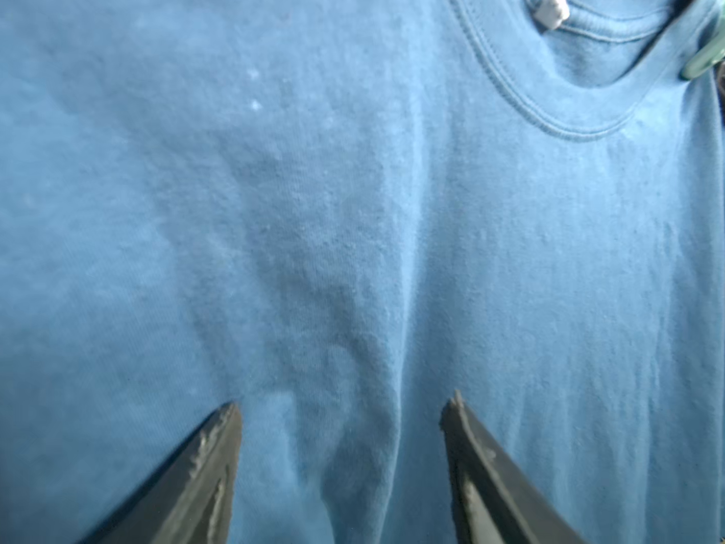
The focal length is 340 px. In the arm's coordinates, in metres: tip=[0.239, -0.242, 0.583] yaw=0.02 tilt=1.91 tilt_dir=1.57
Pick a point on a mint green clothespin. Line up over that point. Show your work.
Mint green clothespin: at (705, 57)
Going straight down, the gripper lands at: (346, 422)
Offset right in the picture ≈ 0.204 m
Offset up in the picture ≈ 0.110 m
Picture right, in the arm's axes = (cos(yaw), sin(yaw)) = (cos(0.02), sin(0.02)) = (1.000, 0.020)
Picture up, in the arm's axes = (-sin(yaw), cos(yaw)) = (-0.020, 1.000)
Move = offset right × picture right + offset up × picture up = 0.204 × (1.000, 0.020) + 0.110 × (-0.020, 1.000) = (0.202, 0.114) m
Goal = tip + move = (0.239, -0.242) + (0.202, 0.114) = (0.441, -0.128) m
Distance to move = √(0.202² + 0.114²) = 0.232 m
Lined up before the move (within 0.02 m)? 0.232 ≥ 0.02, so no
